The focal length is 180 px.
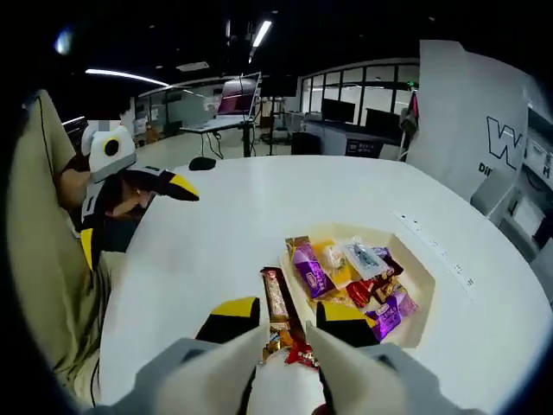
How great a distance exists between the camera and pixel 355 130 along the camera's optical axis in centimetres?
209.6

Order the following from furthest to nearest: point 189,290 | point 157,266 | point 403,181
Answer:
point 403,181, point 157,266, point 189,290

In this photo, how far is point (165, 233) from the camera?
0.284m

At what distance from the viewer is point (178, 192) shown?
21.2 cm

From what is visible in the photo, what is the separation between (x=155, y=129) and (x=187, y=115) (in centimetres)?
116.2

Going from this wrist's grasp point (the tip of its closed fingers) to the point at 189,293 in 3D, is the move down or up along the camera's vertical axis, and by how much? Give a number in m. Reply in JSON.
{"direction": "down", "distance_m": 0.041}

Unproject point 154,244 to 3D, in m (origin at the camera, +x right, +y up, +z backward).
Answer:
(-0.228, -0.046, -0.257)

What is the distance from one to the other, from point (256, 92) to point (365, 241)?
76.5 cm

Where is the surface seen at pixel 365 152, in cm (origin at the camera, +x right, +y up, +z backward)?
(101.3, 82.3, -204.2)

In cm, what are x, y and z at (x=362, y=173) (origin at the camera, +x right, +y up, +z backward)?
(27.8, 15.9, -60.0)

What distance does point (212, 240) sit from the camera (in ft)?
0.918

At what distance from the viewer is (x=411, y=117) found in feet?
5.570

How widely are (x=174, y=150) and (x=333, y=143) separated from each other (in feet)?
11.844

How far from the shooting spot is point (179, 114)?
4074mm

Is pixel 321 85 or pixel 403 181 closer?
pixel 403 181

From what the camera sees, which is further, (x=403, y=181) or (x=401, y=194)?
(x=403, y=181)

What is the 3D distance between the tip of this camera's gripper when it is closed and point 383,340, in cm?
12.4

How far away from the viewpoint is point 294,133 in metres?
2.636

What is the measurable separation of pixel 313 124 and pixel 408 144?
4.869 feet

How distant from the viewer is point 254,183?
0.464m

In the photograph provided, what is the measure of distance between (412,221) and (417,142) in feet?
7.600

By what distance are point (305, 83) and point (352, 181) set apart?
6211 millimetres

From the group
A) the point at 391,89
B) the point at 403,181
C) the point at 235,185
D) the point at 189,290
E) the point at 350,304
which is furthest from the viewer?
the point at 391,89

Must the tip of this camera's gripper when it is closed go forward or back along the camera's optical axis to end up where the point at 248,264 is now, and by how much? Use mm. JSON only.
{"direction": "forward", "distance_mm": 119}

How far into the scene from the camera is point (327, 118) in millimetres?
2503

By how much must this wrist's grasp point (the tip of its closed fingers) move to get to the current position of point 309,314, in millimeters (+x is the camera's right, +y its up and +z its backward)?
(15, -47, -45)

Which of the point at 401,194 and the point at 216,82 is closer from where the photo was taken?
the point at 401,194
